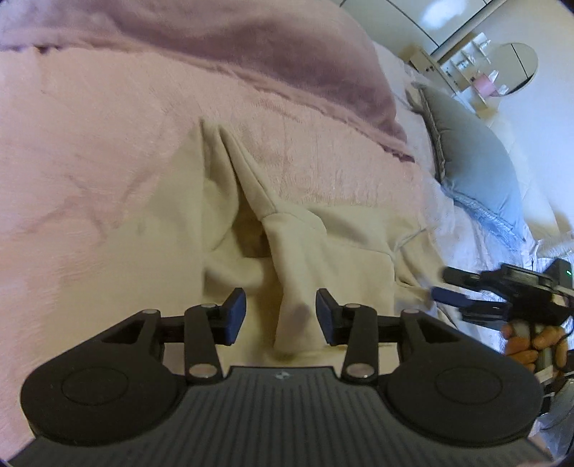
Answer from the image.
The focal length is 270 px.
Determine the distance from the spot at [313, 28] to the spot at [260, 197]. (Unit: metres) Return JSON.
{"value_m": 0.304}
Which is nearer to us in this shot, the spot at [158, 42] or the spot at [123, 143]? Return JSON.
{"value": "spot at [123, 143]"}
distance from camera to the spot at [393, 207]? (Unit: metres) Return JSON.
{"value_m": 0.362}
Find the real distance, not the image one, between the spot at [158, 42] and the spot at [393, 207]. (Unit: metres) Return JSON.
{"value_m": 0.394}
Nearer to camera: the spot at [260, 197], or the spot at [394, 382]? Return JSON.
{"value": "spot at [394, 382]"}
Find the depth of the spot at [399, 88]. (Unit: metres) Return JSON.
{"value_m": 0.601}
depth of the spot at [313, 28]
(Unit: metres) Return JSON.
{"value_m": 0.310}
